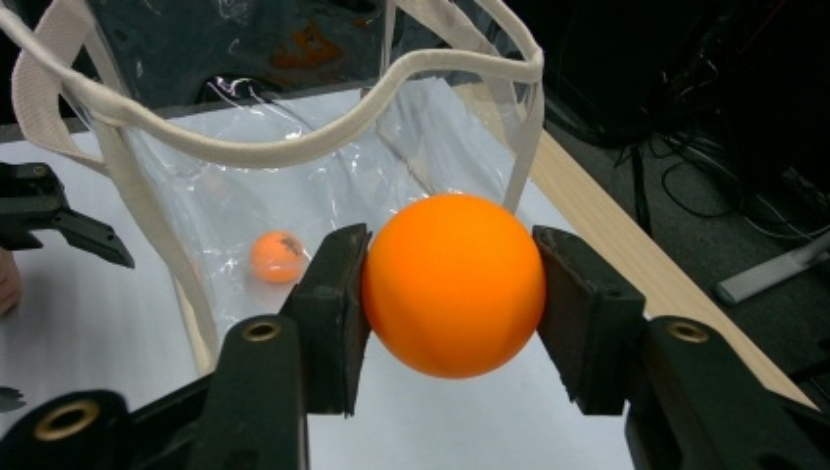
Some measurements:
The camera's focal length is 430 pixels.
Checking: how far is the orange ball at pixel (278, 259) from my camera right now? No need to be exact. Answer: 13 inches
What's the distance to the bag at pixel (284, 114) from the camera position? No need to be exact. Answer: 18 inches
